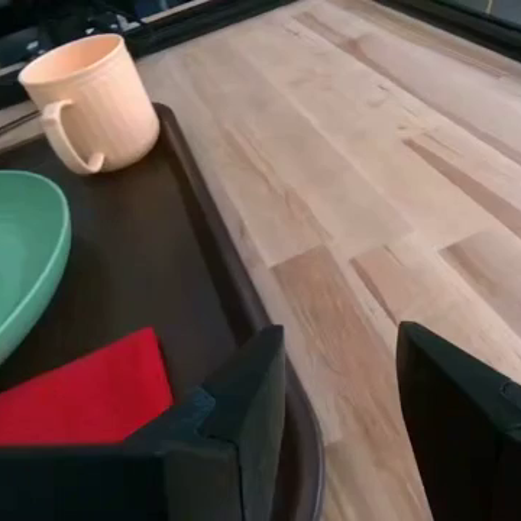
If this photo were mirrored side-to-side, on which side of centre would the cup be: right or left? right
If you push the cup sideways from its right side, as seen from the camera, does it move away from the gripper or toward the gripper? away from the gripper
